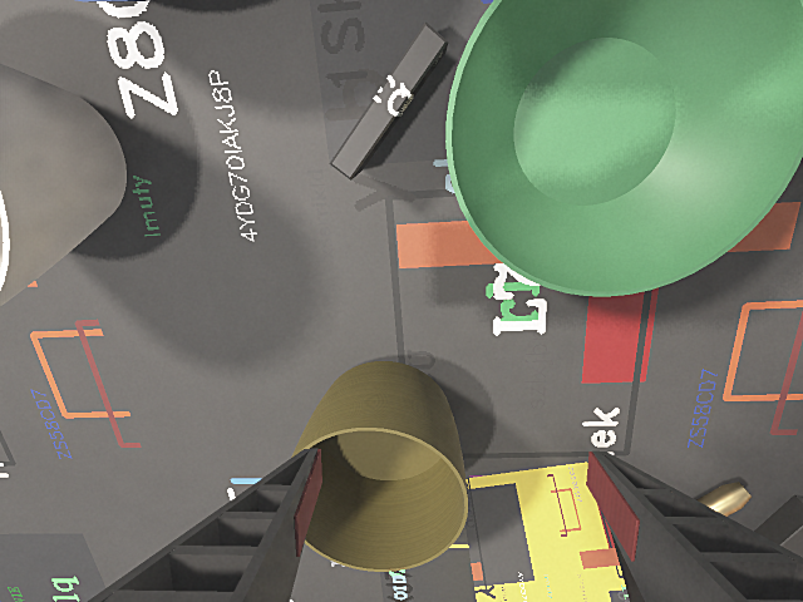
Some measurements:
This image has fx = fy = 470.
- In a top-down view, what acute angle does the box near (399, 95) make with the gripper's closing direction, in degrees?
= 52
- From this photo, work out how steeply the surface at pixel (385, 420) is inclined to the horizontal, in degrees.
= 90
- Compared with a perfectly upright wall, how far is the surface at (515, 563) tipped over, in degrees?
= 43
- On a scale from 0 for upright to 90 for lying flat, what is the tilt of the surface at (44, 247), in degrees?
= 11
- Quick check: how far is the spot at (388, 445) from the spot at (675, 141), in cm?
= 17.6
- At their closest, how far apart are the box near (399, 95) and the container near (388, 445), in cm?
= 8.3
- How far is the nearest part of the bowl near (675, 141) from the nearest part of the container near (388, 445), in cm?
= 6.6
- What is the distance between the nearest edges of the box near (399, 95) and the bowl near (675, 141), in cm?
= 0.8
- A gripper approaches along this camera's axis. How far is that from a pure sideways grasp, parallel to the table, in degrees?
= 68
